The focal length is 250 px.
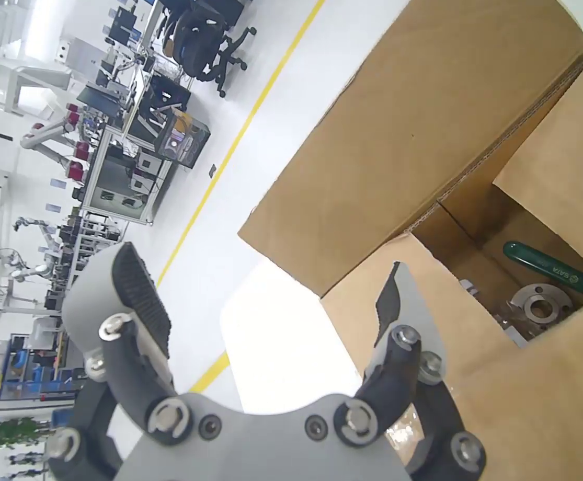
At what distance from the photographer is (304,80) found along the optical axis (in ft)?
5.636

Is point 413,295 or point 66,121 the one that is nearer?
point 413,295

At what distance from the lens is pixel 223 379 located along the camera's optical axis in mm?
1598

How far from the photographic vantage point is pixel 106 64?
16.321 ft

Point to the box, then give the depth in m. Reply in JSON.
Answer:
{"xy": [411, 145], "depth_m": 0.233}

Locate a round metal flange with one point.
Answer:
(542, 301)

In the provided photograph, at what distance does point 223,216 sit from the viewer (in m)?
2.053

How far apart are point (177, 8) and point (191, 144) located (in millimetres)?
1250

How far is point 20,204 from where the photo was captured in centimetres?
448.3

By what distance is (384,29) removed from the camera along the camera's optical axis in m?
1.341

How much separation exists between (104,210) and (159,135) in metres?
1.379

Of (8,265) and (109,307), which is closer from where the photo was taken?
(109,307)

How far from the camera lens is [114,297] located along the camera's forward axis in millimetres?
80

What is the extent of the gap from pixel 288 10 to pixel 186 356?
3065 mm

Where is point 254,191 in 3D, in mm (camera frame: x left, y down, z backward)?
(271, -357, -1830)

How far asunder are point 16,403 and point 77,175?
15.190ft

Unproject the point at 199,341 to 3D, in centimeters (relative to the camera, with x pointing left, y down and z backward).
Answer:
(73.1, 80.4, -189.3)

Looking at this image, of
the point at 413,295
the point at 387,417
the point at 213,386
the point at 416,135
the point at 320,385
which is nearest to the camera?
the point at 387,417

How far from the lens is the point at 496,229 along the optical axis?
317 mm
